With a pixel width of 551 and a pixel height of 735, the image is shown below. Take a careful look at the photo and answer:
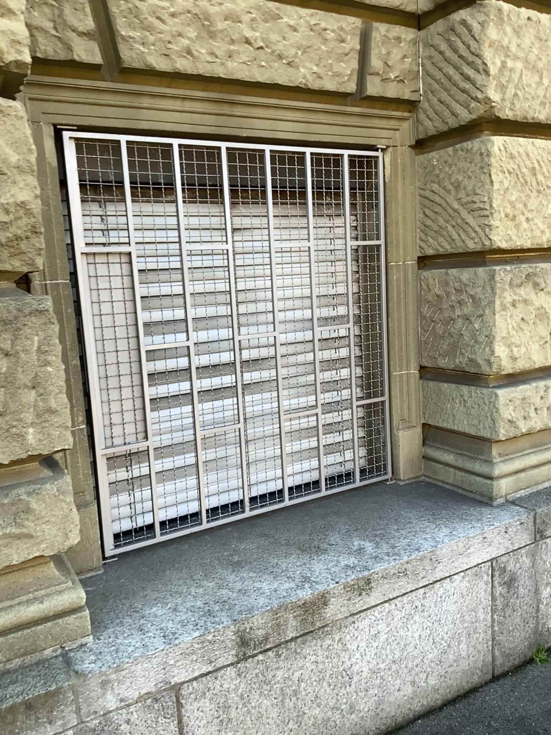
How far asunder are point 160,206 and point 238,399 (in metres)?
0.84

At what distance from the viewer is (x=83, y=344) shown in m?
2.11

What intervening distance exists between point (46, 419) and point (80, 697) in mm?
739

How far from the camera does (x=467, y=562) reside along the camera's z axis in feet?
7.58

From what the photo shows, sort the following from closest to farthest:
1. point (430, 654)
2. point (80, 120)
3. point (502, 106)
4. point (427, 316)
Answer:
point (80, 120), point (430, 654), point (502, 106), point (427, 316)

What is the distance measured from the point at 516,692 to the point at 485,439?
38.1 inches

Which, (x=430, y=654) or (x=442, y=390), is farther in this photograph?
(x=442, y=390)

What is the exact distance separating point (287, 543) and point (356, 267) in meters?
1.29

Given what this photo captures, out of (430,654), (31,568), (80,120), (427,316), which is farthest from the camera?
(427,316)

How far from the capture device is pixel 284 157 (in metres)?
2.56

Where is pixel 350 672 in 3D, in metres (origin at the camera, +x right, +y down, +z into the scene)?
(0.26, 1.06, 2.06)

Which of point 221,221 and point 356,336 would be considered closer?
point 221,221

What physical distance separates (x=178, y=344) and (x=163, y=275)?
11.0 inches

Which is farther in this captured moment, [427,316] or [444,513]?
[427,316]

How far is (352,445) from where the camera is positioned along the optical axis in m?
2.96

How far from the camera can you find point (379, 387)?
298 centimetres

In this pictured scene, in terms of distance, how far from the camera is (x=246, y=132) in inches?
93.2

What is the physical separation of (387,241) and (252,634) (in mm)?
1776

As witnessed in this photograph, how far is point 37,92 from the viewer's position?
1.96m

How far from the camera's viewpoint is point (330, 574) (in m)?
2.03

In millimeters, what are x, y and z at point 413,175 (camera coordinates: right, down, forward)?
(621, -823, 2719)

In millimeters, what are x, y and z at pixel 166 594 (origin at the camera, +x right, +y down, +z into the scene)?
(-348, 758, 1965)

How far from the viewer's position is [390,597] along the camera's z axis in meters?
2.13
